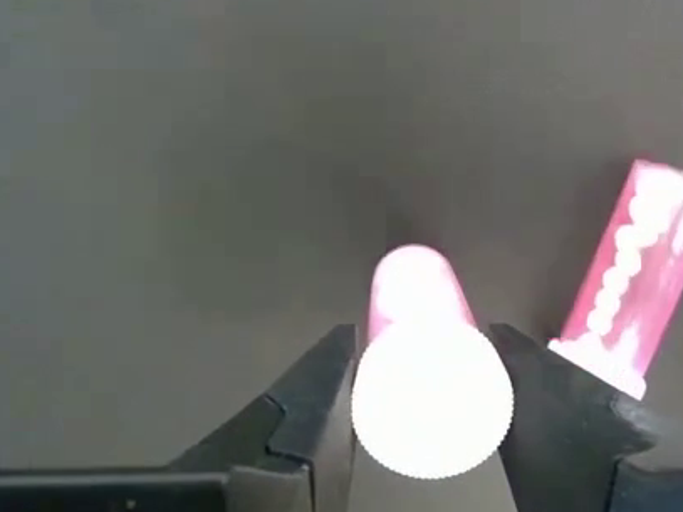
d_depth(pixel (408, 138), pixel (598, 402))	3 inches
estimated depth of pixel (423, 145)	6 inches
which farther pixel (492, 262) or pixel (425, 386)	pixel (492, 262)
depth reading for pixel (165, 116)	6 inches
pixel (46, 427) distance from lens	7 inches
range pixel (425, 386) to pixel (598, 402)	1 inch
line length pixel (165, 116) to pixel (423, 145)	3 inches
